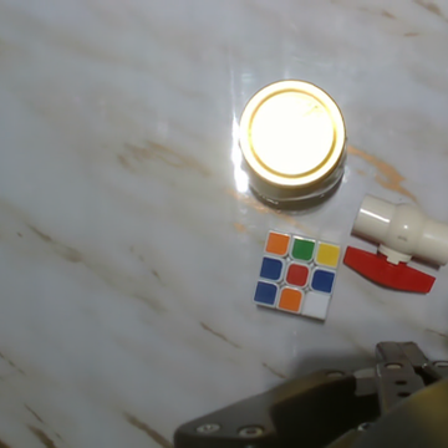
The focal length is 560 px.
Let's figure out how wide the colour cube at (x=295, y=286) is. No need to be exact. 5 cm
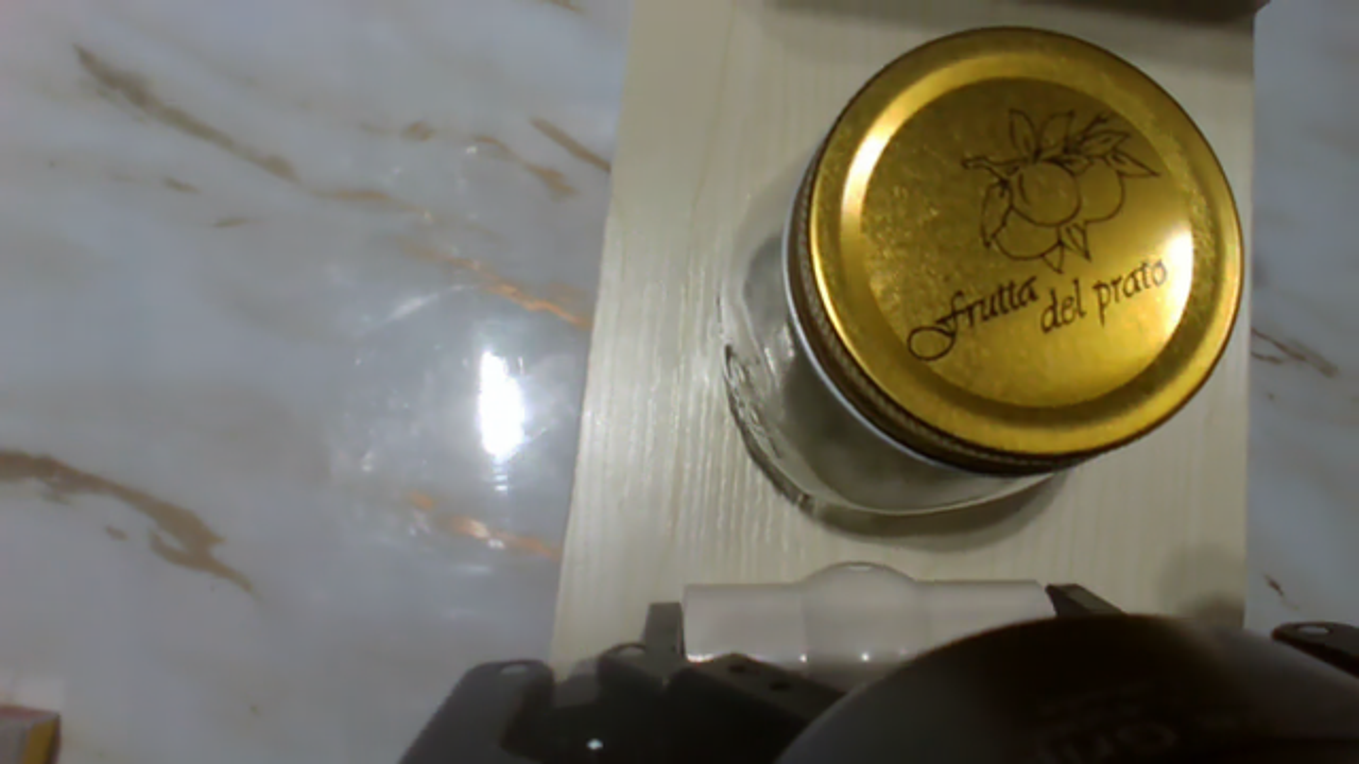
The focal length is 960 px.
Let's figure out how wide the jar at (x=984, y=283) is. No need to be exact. 7 cm
